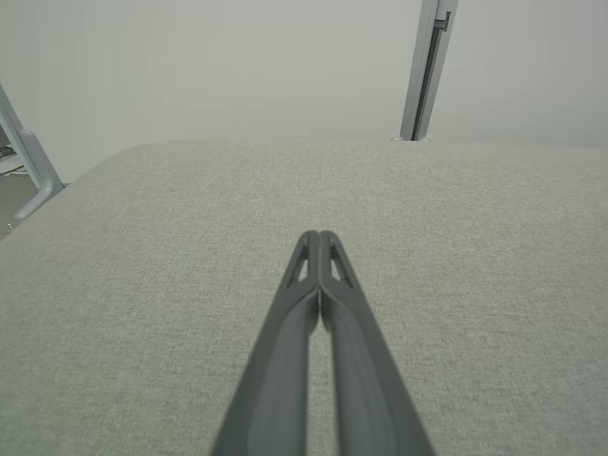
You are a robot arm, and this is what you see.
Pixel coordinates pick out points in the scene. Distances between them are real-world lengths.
The distance separating the spot at pixel 128,113 and the spot at pixel 460,298 is roughly 33.5 inches.
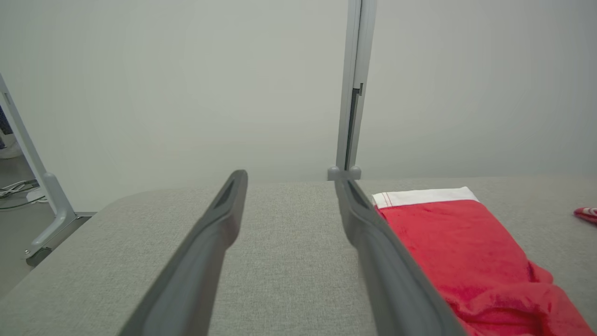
The distance separating the spot at pixel 504,305 and the spot at pixel 345,253 is roughly 5.8 inches.
